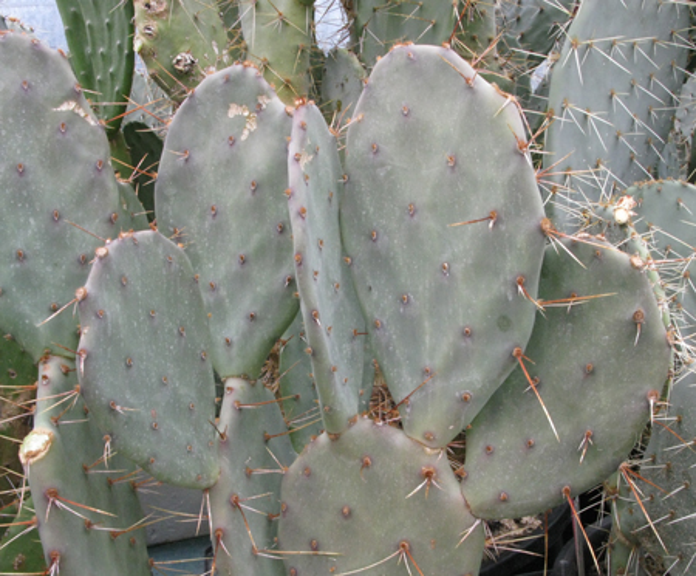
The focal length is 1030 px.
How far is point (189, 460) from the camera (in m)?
0.607
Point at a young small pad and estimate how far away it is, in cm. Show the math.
Position in the image: (325, 268)
Endpoints: (307, 104), (344, 429)
Span in pixels = √((344 − 307)² + (429 − 104)²) = 327 px
Actual span ≈ 19.0 cm
Depth = focal length × actual span / span in pixels = 1030 × 19.0 / 327 = 59.8 cm
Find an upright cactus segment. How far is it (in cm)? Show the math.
Position in the image: (432, 259)
Endpoints: (429, 48), (450, 438)
Span in pixels = √((450 − 429)² + (438 − 48)²) = 391 px
Actual span ≈ 22.5 cm
Depth = focal length × actual span / span in pixels = 1030 × 22.5 / 391 = 59.3 cm
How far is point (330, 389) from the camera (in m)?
0.586
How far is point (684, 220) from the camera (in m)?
0.778
